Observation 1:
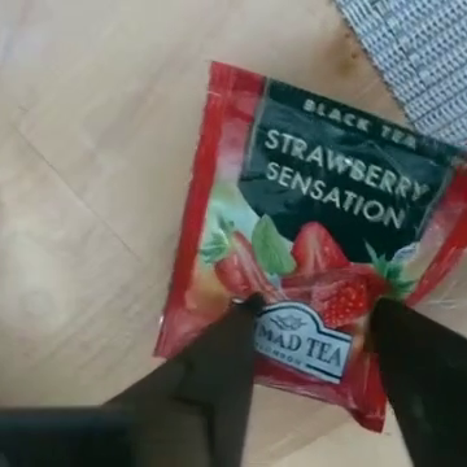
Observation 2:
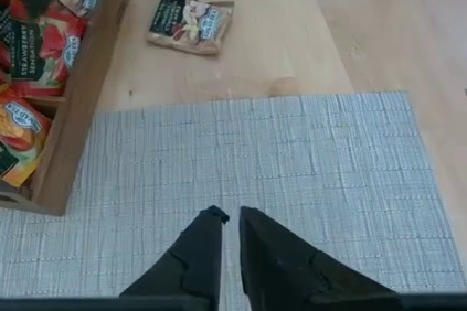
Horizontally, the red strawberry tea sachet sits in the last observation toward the left.
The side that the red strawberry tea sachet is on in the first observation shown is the right.
